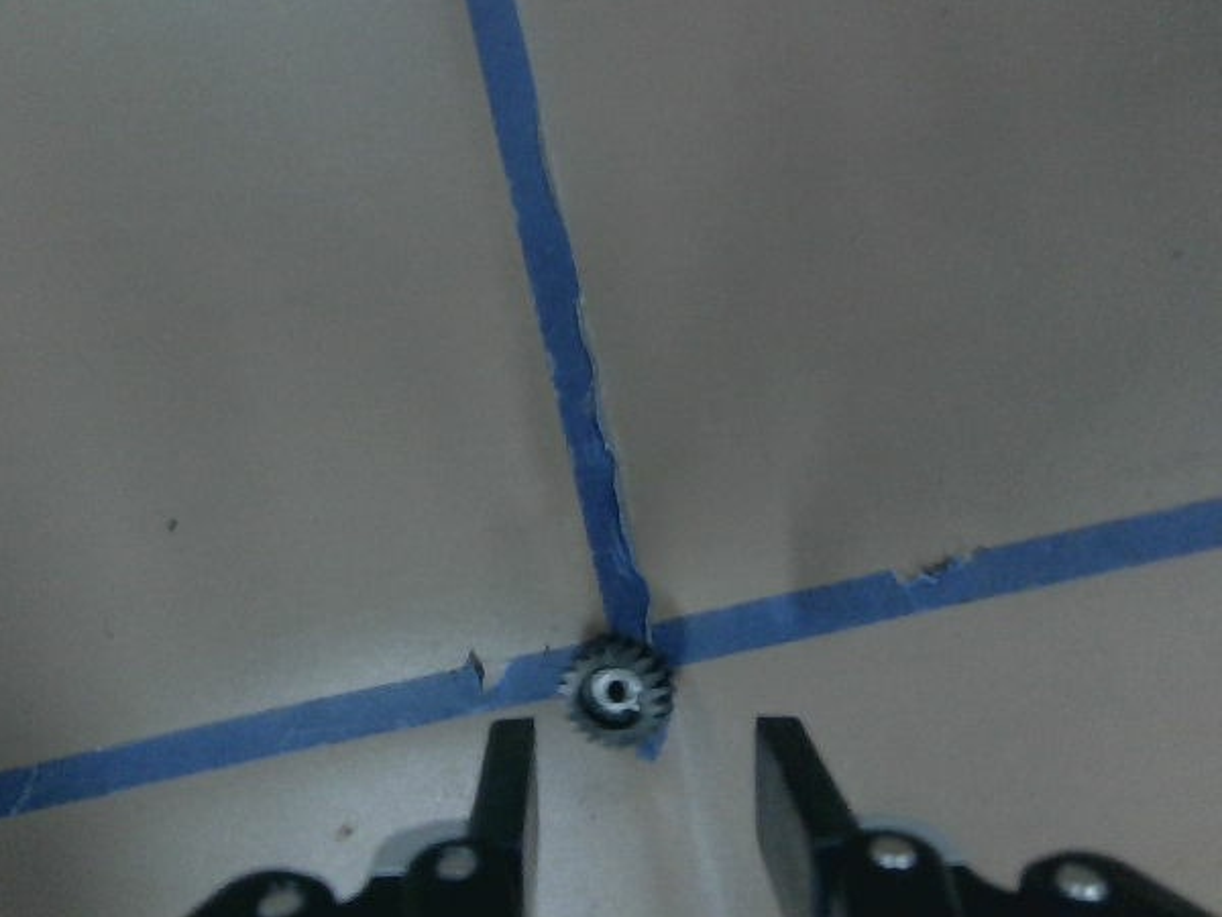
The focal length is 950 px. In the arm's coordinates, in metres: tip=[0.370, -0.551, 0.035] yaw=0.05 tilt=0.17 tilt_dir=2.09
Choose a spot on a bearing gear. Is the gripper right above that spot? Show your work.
Bearing gear: pixel (618, 687)
Going straight down, the gripper lands at: (646, 716)
Gap right in the image ≈ -0.006 m
Gap up in the image ≈ 0.006 m
Image right, in the arm's axes = (cos(yaw), sin(yaw)) = (cos(0.05), sin(0.05)) = (0.999, 0.050)
Image up, in the arm's axes = (-sin(yaw), cos(yaw)) = (-0.050, 0.999)
Move = gap right × image right + gap up × image up = -0.006 × (0.999, 0.050) + 0.006 × (-0.050, 0.999) = (-0.006, 0.006) m
Goal = tip + move = (0.370, -0.551) + (-0.006, 0.006) = (0.364, -0.545) m
Distance to move = √((-0.006)² + 0.006²) = 0.008 m
Lined up (within 0.02 m)? 0.008 < 0.02, so yes
